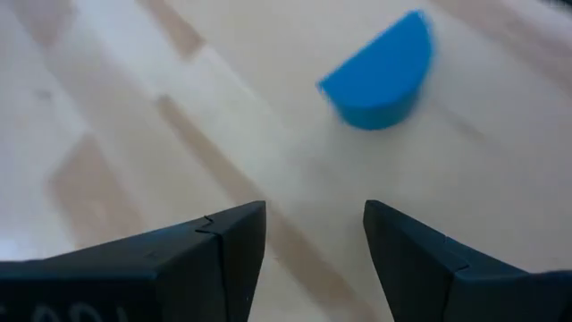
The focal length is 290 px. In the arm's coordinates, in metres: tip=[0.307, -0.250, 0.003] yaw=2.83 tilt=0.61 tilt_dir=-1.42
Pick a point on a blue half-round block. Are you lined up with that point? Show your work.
Blue half-round block: at (380, 70)
Spot straight below the gripper: (321, 214)
Offset right in the image ≈ 0.026 m
Offset up in the image ≈ 0.043 m
Image right, in the arm's axes = (cos(yaw), sin(yaw)) = (cos(2.83), sin(2.83)) = (-0.952, 0.307)
Image up, in the arm's axes = (-sin(yaw), cos(yaw)) = (-0.307, -0.952)
Move = offset right · image right + offset up · image up = 0.026 · (-0.952, 0.307) + 0.043 · (-0.307, -0.952) = (-0.038, -0.033) m
New position = tip + move = (0.307, -0.250) + (-0.038, -0.033) = (0.269, -0.283) m
Distance to move = √((-0.038)² + (-0.033)²) = 0.050 m
Lined up (within 0.02 m)? 0.050 ≥ 0.02, so no
